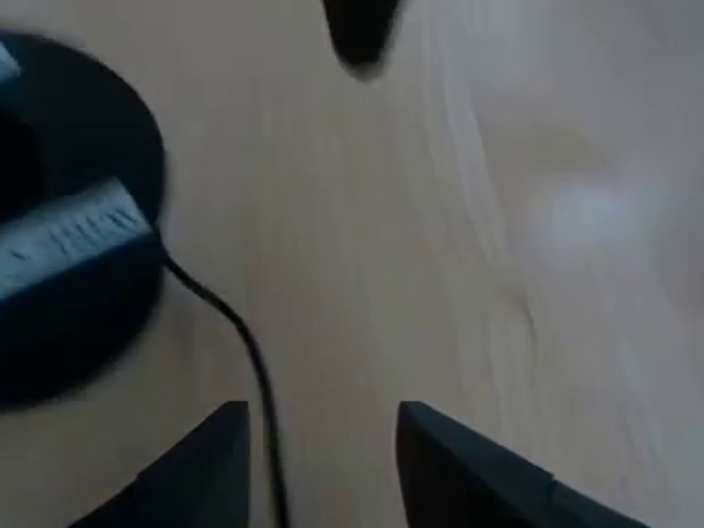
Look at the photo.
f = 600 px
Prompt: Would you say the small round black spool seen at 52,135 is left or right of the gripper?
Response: left

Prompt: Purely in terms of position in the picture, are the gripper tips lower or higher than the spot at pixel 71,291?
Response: lower

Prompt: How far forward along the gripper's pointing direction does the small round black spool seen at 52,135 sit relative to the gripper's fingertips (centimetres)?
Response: 1.7

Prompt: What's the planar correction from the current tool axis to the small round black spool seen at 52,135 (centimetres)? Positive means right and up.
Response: -5.0, 5.0

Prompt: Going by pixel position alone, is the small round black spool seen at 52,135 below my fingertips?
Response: no

